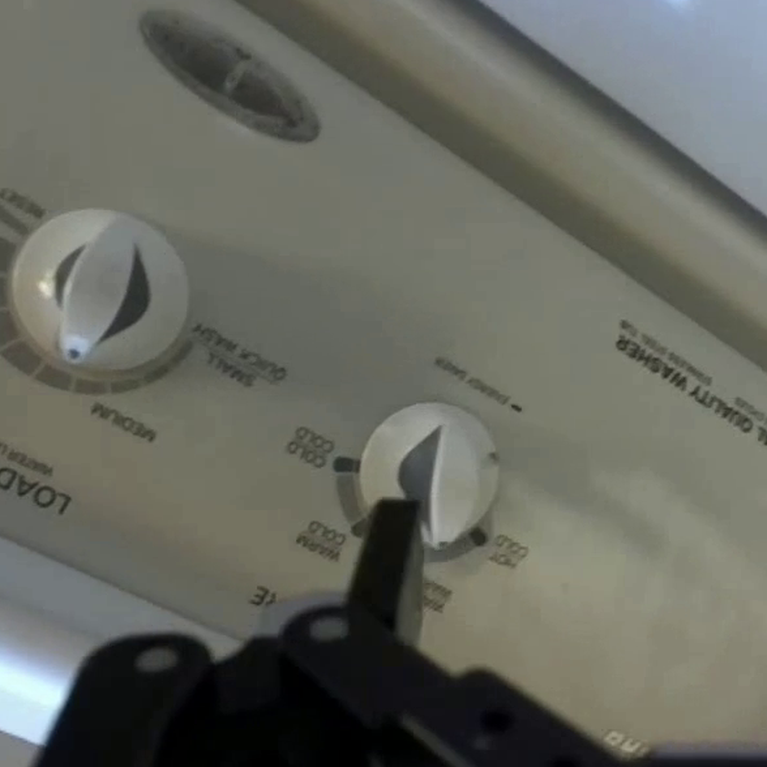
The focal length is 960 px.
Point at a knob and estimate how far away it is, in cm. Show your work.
Pixel: (431, 457)
Edge pixels: (375, 427), (488, 507)
Size in the image = √((488 - 375)² + (507 - 427)²) = 138 px
Real size ≈ 3.8 cm
Distance = focal length · real size / size in the image = 960 · 3.8 / 138 = 26.4 cm
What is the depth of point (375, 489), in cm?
25.9
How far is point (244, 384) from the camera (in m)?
0.249
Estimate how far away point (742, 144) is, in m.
0.280
